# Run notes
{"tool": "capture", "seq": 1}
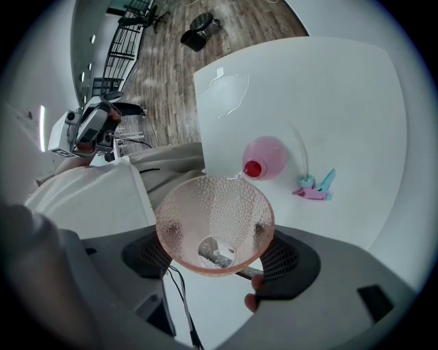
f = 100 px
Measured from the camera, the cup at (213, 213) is 98 mm away.
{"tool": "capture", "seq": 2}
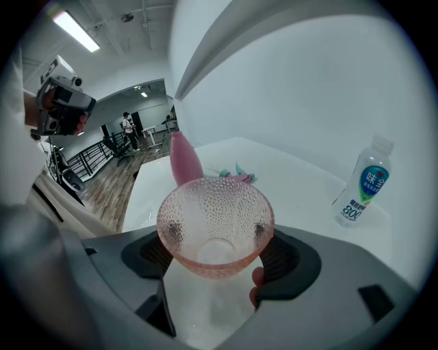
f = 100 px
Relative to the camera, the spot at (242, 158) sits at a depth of 392 mm.
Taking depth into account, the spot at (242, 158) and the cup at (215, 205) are 322 mm apart.
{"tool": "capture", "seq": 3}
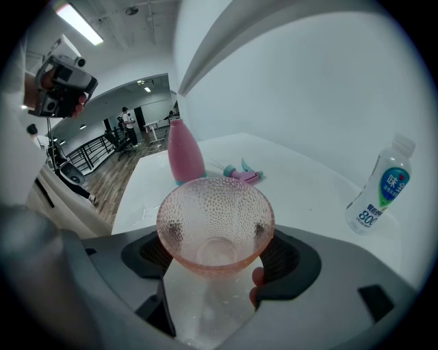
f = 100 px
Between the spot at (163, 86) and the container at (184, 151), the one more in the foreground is the container at (184, 151).
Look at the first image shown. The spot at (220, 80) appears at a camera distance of 241 mm.
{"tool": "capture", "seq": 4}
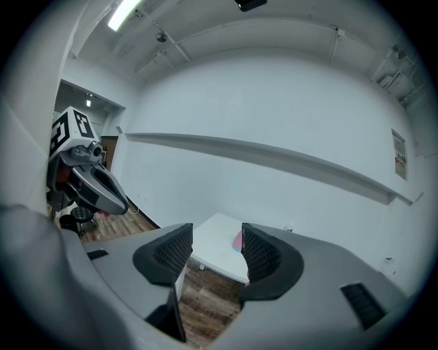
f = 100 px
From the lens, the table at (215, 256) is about 428 mm away.
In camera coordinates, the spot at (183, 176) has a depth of 1294 mm.
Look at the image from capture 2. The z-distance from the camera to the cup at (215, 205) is 98 mm.
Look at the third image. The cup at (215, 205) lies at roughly 98 mm from the camera.
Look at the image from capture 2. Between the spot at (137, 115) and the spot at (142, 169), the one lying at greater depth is the spot at (137, 115).
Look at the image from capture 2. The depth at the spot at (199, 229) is 101 mm.
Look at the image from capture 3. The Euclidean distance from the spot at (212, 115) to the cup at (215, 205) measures 1271 mm.
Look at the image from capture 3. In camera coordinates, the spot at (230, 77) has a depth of 605 mm.
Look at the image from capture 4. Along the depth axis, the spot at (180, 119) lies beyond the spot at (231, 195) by 188 mm.
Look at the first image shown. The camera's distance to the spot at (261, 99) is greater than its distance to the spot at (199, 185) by 117 mm.
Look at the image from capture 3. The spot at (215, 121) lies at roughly 1097 mm from the camera.
